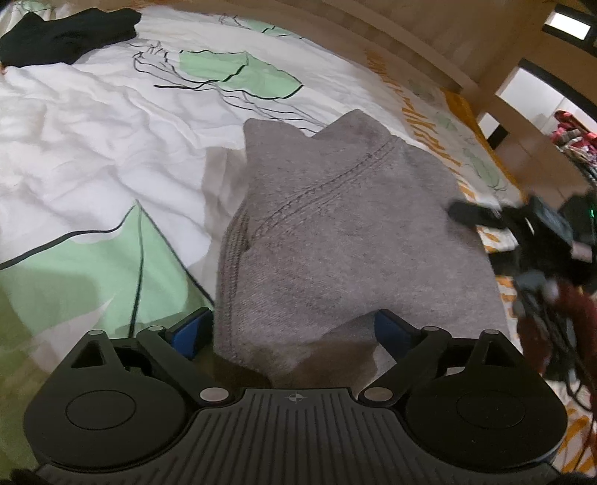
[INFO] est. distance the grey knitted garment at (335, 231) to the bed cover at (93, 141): 8 inches
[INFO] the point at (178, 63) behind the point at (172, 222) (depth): 6 inches
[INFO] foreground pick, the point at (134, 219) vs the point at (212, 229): The point at (134, 219)
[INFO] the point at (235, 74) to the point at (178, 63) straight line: 4 inches
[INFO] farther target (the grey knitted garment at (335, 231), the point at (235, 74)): The point at (235, 74)
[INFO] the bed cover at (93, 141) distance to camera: 7 inches
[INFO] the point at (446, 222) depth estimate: 8 inches
